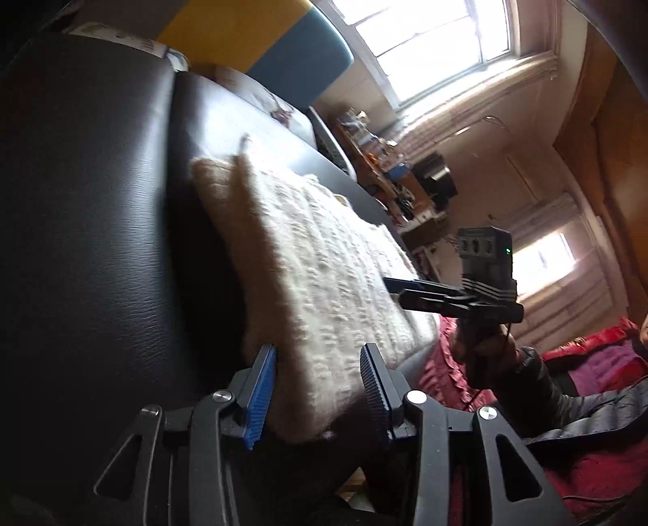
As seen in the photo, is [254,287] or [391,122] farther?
[391,122]

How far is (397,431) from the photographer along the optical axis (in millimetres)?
66

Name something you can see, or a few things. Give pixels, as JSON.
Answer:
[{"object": "cluttered side shelf", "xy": [389, 170]}]

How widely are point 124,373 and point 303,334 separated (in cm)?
9.6

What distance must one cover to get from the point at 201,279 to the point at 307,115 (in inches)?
43.60

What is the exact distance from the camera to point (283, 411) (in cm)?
12.3

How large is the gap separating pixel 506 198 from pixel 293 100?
293.2 centimetres

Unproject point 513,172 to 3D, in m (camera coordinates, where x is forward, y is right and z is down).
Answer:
(2.258, 2.508, -1.430)

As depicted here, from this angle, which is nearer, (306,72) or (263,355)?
(263,355)

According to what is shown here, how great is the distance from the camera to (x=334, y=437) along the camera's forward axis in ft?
0.57

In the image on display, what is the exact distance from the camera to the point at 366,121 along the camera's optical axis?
1.39m

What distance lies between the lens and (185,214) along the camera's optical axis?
0.16 m

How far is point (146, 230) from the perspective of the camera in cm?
12.4

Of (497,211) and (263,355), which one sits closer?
(263,355)

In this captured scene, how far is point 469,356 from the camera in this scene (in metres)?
0.23

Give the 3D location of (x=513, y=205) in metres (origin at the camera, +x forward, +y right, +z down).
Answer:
(2.342, 2.459, -0.986)

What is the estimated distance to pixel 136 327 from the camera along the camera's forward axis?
0.10m

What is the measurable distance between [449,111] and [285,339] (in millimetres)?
1987
